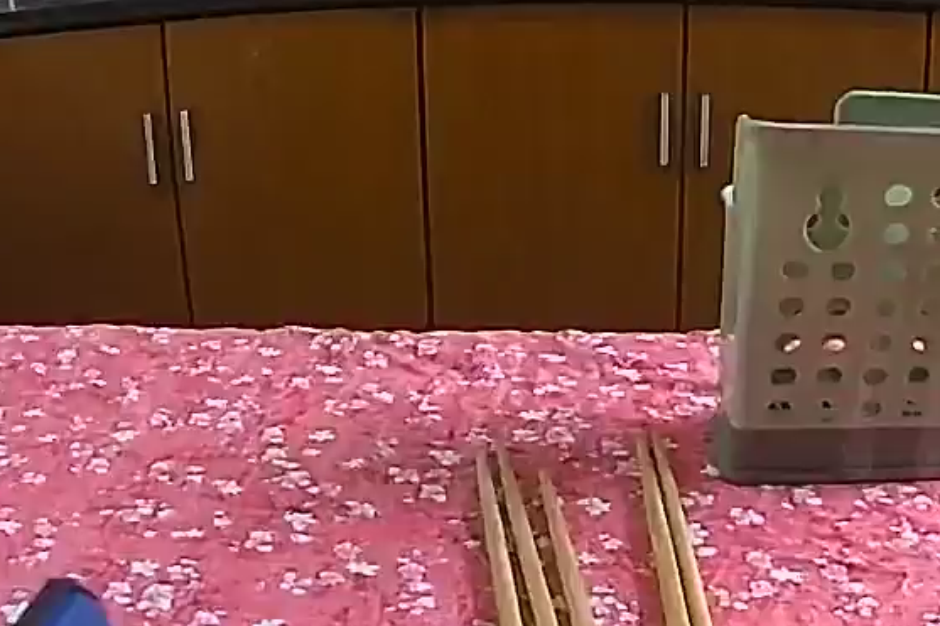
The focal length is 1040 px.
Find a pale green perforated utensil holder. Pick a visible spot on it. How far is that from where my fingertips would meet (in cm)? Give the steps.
Where the fingertips would meet: at (546, 575), depth ≈ 13.1 cm
Pale green perforated utensil holder: at (891, 284), depth ≈ 36.7 cm
Forward = object depth − fingertip depth = 36.7 − 13.1 = 23.6 cm
Right of the fingertips ≈ 12.6 cm
Down from the fingertips ≈ -4.2 cm
Distance = √(forward² + right² + down²) = √(23.6² + 12.6² + (-4.2)²) = 27.1 cm
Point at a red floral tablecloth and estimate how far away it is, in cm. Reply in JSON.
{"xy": [250, 554], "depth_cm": 35.0}
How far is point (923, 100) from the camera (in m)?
0.399
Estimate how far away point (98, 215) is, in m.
1.490
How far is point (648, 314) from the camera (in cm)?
159.3
